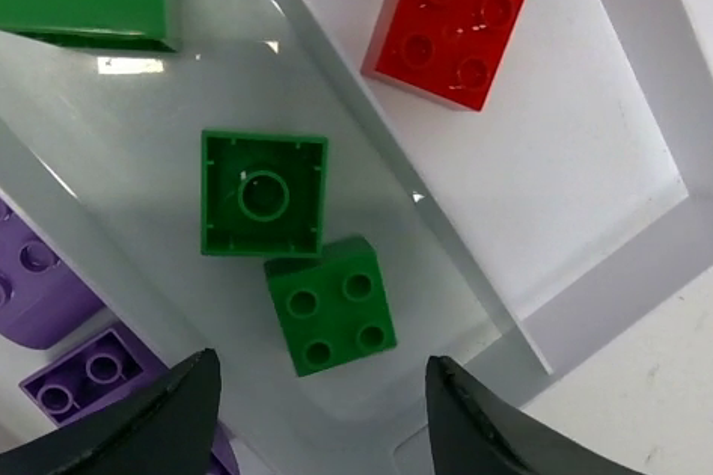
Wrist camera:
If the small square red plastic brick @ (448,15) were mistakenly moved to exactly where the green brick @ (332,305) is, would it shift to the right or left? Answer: Left
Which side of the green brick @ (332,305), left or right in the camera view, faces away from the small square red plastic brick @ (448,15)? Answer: Left
